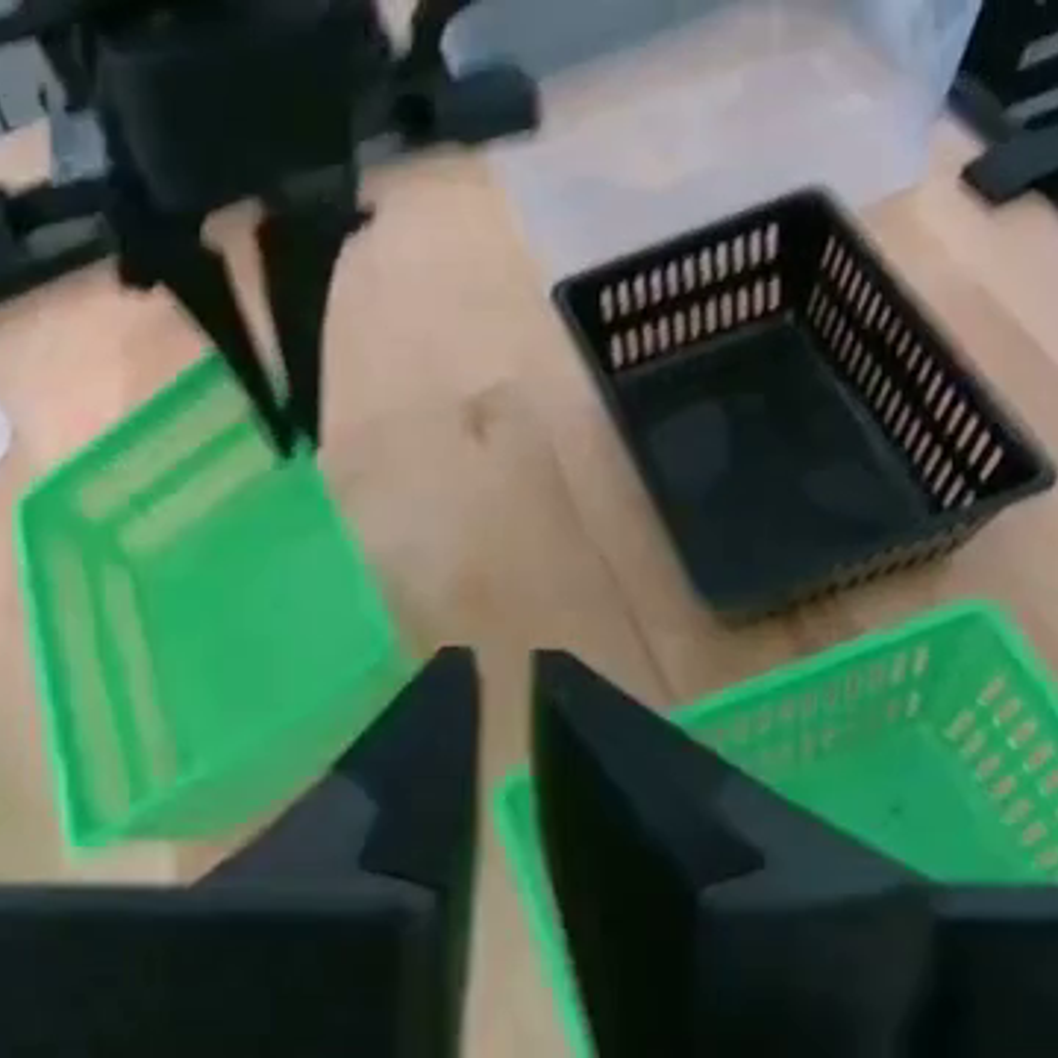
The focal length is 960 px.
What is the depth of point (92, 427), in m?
0.479
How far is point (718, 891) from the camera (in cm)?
5.7
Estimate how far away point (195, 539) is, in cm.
40.8
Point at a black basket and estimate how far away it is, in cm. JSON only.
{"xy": [833, 454], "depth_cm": 36.1}
